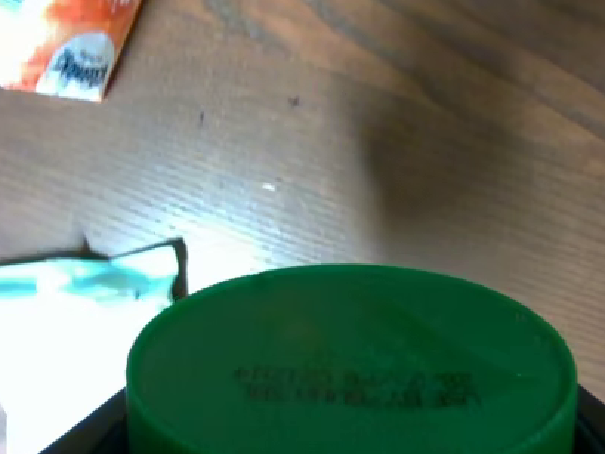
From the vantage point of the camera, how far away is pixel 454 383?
0.064 meters

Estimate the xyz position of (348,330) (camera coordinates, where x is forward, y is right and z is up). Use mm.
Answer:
(77, 8, -17)

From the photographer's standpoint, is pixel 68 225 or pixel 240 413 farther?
pixel 68 225

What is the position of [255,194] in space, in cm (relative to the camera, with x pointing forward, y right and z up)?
(20.1, -1.9, 1.3)

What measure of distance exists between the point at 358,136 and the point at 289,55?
0.042 meters

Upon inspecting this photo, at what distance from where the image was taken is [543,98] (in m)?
0.184

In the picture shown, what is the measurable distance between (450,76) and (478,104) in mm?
16

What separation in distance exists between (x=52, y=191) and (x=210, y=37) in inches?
3.62

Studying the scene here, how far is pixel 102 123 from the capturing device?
20.1 cm

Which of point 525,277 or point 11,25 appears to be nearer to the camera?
point 11,25

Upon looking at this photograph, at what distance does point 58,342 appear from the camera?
20.0 centimetres

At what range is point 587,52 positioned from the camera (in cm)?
17.9

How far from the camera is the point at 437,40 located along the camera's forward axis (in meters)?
0.183

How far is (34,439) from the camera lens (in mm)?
208

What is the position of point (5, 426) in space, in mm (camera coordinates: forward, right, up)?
(232, -138, -93)

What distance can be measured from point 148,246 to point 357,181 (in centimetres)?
9.2

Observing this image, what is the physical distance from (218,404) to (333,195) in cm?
14.4

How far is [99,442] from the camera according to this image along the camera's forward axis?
6.6cm

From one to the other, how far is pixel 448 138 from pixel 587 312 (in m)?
0.099

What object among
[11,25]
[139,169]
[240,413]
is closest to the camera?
[240,413]

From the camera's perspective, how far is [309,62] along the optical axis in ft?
0.620

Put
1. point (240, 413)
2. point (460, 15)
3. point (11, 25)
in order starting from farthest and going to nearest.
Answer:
point (460, 15)
point (11, 25)
point (240, 413)
